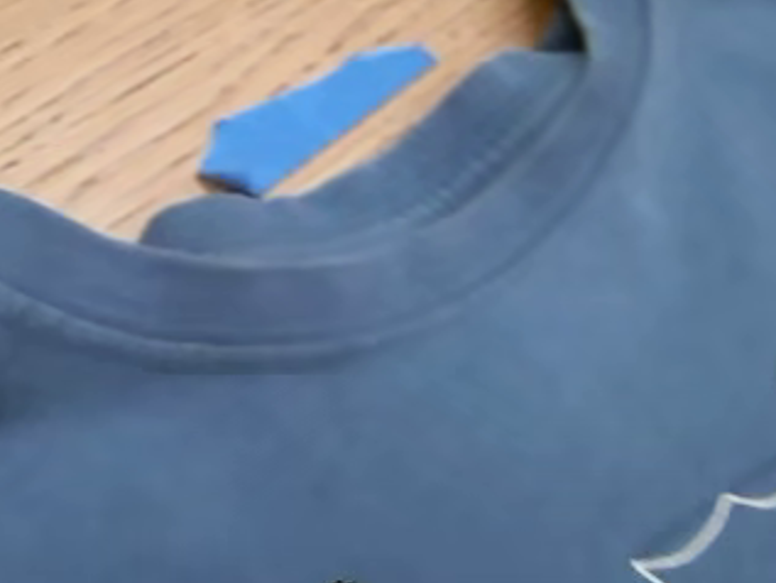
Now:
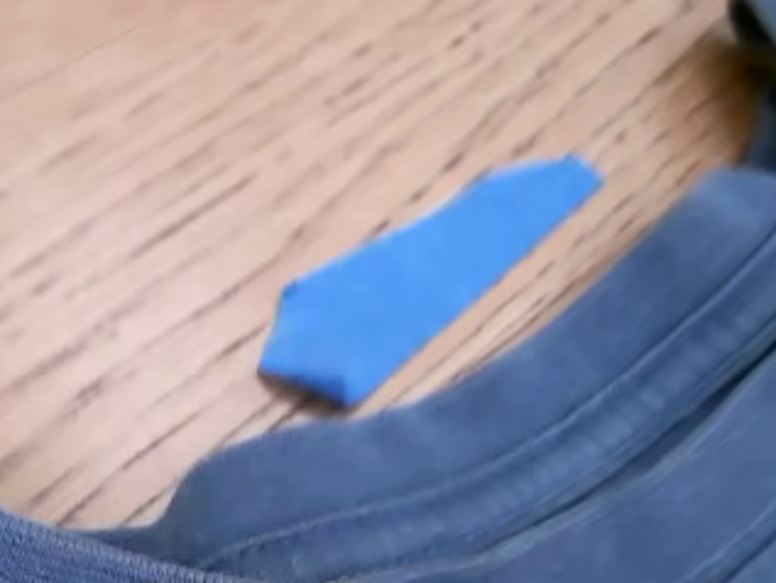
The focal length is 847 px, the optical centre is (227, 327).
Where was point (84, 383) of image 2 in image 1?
[83, 178]
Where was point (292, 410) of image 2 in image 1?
[217, 197]
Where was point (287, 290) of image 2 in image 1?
[218, 123]
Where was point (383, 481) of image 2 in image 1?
[267, 225]
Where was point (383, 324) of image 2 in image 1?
[279, 147]
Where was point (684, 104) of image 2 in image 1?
[502, 11]
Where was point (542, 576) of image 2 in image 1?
[355, 274]
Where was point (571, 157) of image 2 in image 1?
[417, 45]
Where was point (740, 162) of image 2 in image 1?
[530, 48]
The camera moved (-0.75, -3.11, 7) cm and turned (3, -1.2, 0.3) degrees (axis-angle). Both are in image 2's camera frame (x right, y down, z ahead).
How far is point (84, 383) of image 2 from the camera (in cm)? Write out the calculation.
Match in image 1: (83, 178)
Lens distortion: small
With the camera's turn undone = (83, 178) rotated by (-3, 1.2, -0.3) degrees = (102, 224)
Parallax in y = 224 - 383 = -159 px
Pixels from centre = 224 - 327 = -103 px
Depth = (focal length × move down - pixels from centre × move ahead) / parallax = (847 × (-3.11) - (-103) × 7) / (-159) = (-2634.17 - (-721)) / (-159) = -1913.17 / (-159) = 12.0 cm
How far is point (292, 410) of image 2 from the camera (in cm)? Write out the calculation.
Match in image 1: (217, 197)
Lens distortion: small
With the camera's turn undone = (217, 197) rotated by (-3, 1.2, -0.3) degrees = (234, 242)
Parallax in y = 242 - 410 = -168 px
Pixels from centre = 242 - 327 = -85 px
Depth = (focal length × move down - pixels from centre × move ahead) / parallax = (847 × (-3.11) - (-85) × 7) / (-168) = (-2634.17 - (-595)) / (-168) = -2039.17 / (-168) = 12.1 cm
